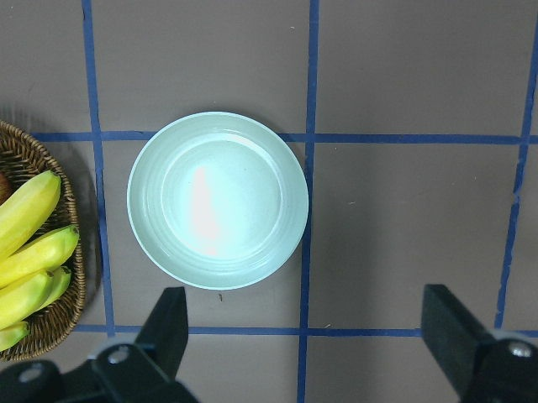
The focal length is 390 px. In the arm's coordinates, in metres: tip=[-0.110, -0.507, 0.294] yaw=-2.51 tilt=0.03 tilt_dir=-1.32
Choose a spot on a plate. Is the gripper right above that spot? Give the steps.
Plate: at (217, 193)
Where the gripper would land: (288, 191)
Error right in the picture ≈ -0.080 m
Error up in the picture ≈ -0.003 m
Picture right, in the arm's axes = (cos(yaw), sin(yaw)) = (cos(-2.51), sin(-2.51)) = (-0.807, -0.590)
Picture up, in the arm's axes = (-sin(yaw), cos(yaw)) = (0.590, -0.807)
Move = error right · picture right + error up · picture up = -0.080 · (-0.807, -0.590) + (-0.003) · (0.590, -0.807) = (0.063, 0.050) m
Goal = tip + move = (-0.110, -0.507) + (0.063, 0.050) = (-0.047, -0.457) m
Length of the move = √(0.063² + 0.050²) = 0.080 m
Lined up (within 0.02 m)? 0.080 ≥ 0.02, so no
